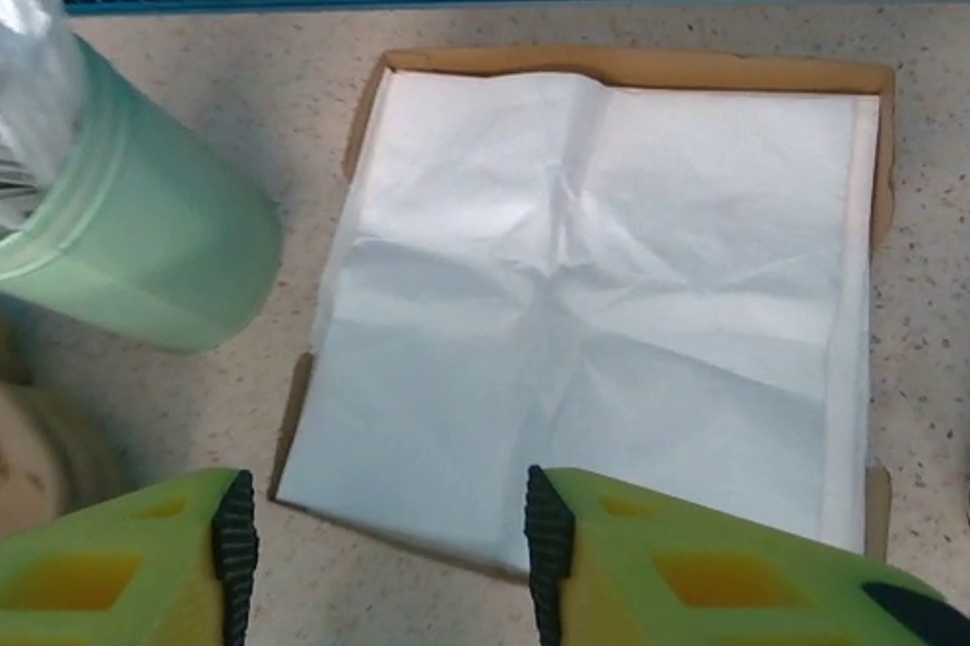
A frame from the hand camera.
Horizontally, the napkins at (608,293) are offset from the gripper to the right.
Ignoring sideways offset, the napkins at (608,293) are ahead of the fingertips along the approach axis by 7.3 in.
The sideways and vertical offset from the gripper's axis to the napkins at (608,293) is 3.5 in to the right and 3.3 in down.
